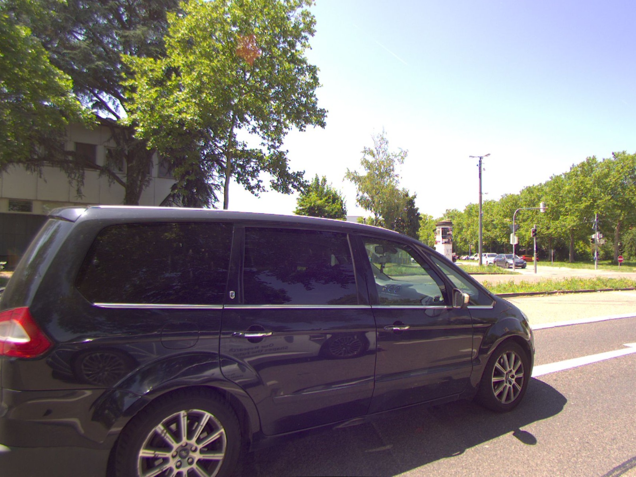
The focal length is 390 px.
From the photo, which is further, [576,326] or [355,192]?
[355,192]

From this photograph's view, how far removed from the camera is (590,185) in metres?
58.6

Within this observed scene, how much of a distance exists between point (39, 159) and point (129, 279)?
22258mm

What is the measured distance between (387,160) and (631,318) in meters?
32.4

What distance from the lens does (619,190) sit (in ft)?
170

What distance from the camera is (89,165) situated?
21718 mm

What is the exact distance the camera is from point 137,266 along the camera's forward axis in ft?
7.19

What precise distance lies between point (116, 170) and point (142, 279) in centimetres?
2560

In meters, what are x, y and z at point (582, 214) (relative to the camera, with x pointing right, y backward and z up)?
(41.78, -60.03, 3.59)

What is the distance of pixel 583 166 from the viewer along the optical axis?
189ft

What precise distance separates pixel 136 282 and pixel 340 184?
4015 cm

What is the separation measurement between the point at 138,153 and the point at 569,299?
20852mm

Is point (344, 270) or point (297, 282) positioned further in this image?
point (344, 270)

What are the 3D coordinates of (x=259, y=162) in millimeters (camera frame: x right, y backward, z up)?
(-2855, -19269, 3555)

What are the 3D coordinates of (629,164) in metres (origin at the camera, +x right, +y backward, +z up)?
(43.48, -52.68, 9.86)

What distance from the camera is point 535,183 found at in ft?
255

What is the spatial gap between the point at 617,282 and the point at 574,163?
52470mm

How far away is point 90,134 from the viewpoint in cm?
2404

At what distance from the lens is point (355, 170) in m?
41.2

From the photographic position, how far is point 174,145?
1789 cm

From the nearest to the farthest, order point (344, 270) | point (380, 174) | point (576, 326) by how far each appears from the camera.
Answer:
point (344, 270) → point (576, 326) → point (380, 174)

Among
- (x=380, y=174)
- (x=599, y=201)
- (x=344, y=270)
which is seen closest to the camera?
(x=344, y=270)

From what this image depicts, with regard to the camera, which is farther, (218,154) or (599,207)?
(599,207)
